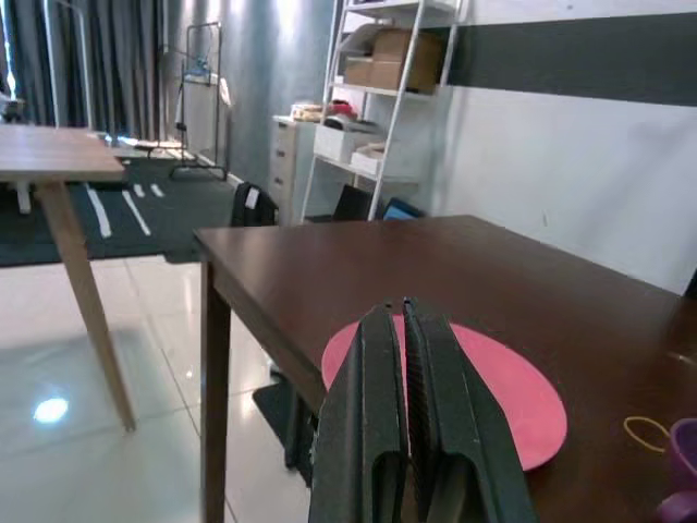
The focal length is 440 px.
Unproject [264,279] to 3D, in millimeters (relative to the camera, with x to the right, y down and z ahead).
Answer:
(-111, 32, 575)

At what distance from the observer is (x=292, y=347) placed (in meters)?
0.450

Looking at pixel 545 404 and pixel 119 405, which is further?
pixel 119 405

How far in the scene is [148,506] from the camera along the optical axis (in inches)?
39.43

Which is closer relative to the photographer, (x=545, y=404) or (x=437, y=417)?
(x=437, y=417)

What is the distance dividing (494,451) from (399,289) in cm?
53.5

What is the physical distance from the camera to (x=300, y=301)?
0.532 m

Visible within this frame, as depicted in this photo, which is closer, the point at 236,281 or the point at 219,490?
the point at 236,281

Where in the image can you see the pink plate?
(496, 386)

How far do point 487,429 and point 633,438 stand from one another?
38.2 cm

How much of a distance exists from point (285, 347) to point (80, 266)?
2.492 feet

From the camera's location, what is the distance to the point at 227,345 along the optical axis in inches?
28.06

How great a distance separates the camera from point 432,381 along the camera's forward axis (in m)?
0.074

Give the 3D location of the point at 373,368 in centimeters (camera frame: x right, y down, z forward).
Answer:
(0.4, 2.0, 7.8)

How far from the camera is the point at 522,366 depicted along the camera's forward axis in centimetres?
43.0

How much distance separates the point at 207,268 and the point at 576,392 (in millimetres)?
495

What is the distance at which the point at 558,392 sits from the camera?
1.346 feet

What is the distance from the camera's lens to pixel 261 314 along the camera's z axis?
1.660 feet
